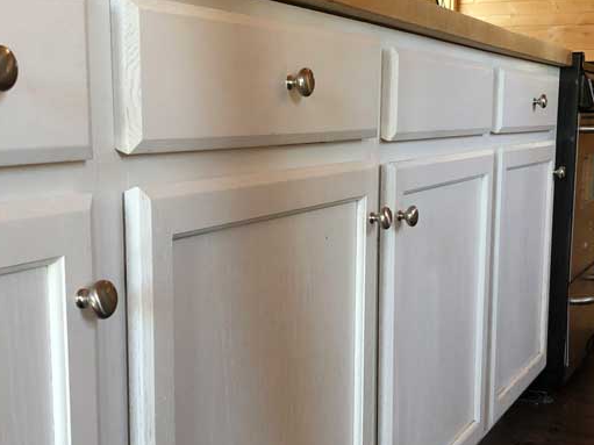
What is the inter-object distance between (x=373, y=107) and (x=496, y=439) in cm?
132

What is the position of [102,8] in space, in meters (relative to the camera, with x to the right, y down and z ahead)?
(-0.16, -0.18, 0.82)

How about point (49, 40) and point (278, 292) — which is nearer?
point (49, 40)

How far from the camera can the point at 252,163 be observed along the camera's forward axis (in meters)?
1.06

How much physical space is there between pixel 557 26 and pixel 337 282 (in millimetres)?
2709

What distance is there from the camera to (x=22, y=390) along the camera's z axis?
0.73m

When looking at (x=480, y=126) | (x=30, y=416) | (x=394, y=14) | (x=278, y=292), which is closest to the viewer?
(x=30, y=416)

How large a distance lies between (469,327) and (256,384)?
88 cm

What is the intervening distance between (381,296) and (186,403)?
52cm

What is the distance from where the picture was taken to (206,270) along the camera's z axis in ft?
3.18

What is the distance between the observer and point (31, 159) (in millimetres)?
736

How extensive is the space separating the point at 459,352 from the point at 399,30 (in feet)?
2.14

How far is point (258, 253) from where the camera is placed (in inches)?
41.8

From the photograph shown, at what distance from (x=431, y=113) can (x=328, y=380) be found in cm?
53

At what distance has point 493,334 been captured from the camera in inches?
79.6

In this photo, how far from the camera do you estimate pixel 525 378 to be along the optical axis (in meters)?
2.39

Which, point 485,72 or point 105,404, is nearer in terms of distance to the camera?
point 105,404

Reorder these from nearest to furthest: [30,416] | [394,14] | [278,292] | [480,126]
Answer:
[30,416]
[278,292]
[394,14]
[480,126]

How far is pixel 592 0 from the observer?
3.61 meters

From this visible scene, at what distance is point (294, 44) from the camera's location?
1116 mm

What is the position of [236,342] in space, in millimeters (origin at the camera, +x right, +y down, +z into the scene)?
(-64, 127, 1030)

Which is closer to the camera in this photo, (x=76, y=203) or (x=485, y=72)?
(x=76, y=203)

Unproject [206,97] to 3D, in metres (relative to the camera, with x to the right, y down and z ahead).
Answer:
(-0.09, -0.12, 0.94)
